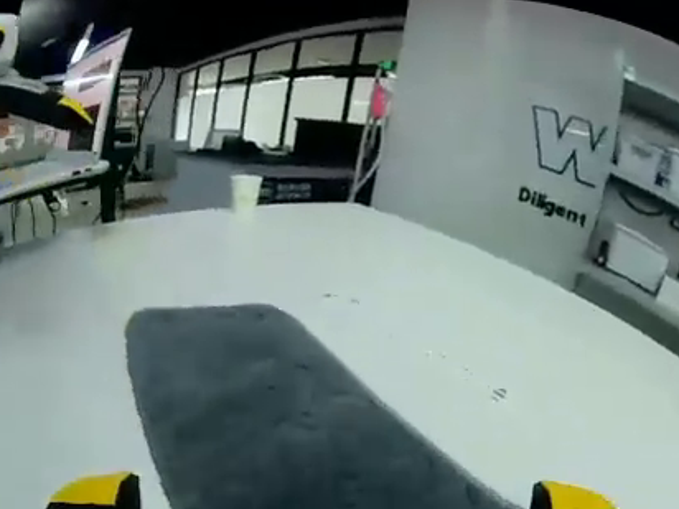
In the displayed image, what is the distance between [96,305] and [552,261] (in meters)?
2.525

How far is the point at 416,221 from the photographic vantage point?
2745mm

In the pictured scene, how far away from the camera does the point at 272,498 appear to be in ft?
0.500

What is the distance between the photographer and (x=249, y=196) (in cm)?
75.5

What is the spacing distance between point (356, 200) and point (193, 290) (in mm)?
2682

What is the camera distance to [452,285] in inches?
22.03

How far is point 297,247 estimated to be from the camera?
23.45 inches

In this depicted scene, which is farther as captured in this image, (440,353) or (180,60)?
(180,60)

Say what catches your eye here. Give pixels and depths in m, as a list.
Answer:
- table [571,343]: 0.438 m
- paper cup [248,191]: 0.750 m
- towel [305,491]: 0.161 m

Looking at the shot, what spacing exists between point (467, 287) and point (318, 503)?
0.480m

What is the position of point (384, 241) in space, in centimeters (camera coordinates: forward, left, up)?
(74.7, -9.7, 2.9)

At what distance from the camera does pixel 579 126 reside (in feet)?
6.182

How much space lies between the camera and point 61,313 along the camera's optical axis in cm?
28.6

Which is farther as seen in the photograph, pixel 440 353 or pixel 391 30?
pixel 391 30

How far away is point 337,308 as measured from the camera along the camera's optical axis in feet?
1.317

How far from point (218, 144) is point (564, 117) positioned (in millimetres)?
2798

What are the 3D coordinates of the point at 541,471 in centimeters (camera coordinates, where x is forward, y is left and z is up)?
(19.8, -16.2, -15.8)

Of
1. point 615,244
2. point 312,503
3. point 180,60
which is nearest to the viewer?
point 312,503
